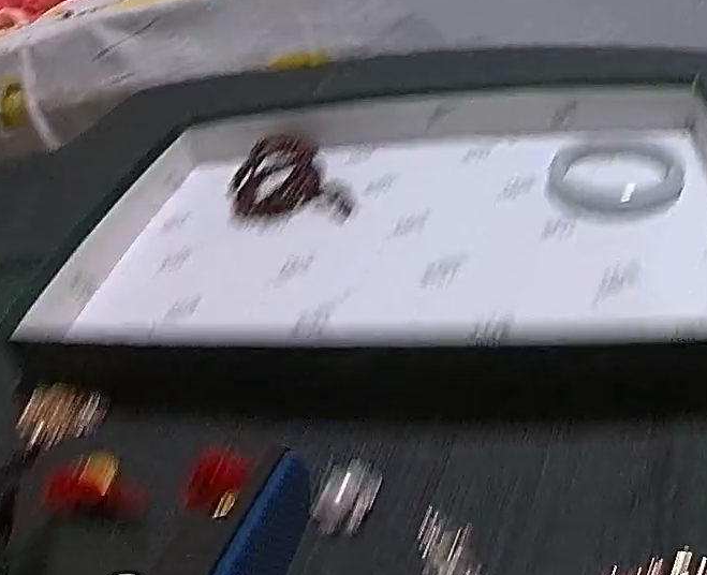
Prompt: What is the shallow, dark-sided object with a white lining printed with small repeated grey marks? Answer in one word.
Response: Tray

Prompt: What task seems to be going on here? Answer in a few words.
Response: Sorting jewellery-like items into a tray

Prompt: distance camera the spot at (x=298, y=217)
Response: Measured from the camera, the spot at (x=298, y=217) is 13.9 inches away.

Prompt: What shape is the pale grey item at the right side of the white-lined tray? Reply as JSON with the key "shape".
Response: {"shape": "ring"}

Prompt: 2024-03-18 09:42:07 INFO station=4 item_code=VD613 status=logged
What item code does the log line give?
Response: The item code is VD613

